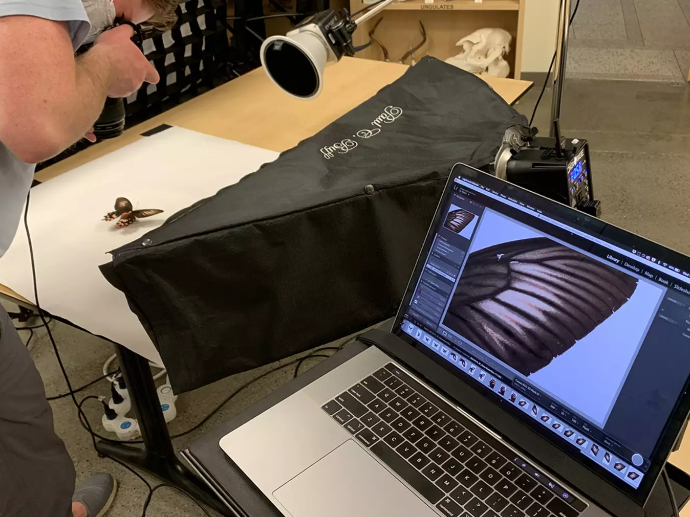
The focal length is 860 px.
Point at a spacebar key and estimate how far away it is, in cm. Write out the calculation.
Location: (408, 472)
Edges: (374, 445), (439, 499)
Span in pixels = sqrt((439 - 374)**2 + (499 - 445)**2) = 85 px
True span ~ 8.3 cm
Depth = focal length * true span / span in pixels = 860 * 8.3 / 85 = 84.0 cm
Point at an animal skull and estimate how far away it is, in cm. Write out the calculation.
Location: (484, 52)
Edges: (446, 61), (510, 47)
Span in pixels = sqrt((510 - 446)**2 + (61 - 47)**2) = 66 px
True span ~ 20.9 cm
Depth = focal length * true span / span in pixels = 860 * 20.9 / 66 = 272.3 cm
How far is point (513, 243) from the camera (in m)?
0.868
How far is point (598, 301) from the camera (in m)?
0.814
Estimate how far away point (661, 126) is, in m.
2.729
